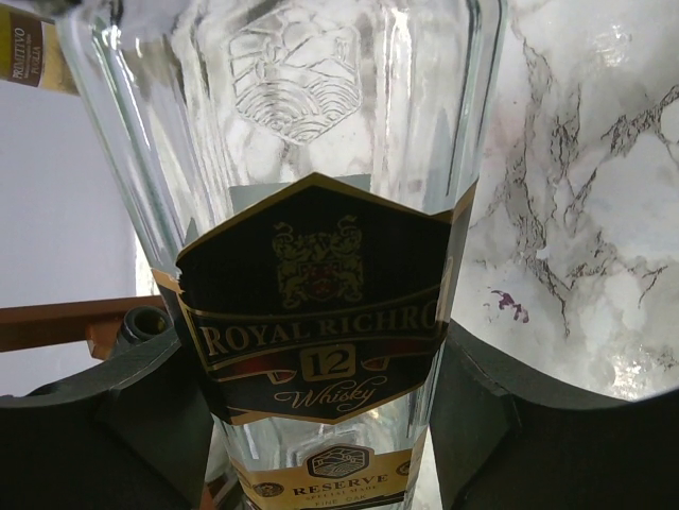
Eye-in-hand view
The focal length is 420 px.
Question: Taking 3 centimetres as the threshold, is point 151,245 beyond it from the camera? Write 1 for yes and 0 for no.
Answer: 1

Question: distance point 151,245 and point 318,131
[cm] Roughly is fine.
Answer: Close to 4 centimetres.

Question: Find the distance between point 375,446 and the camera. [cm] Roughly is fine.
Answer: Depth: 12 centimetres.

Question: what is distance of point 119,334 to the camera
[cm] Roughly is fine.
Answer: That's 25 centimetres.

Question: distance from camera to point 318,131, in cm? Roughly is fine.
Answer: The camera is 7 centimetres from point 318,131.

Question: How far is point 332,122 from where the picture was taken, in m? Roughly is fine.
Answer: About 0.07 metres from the camera.

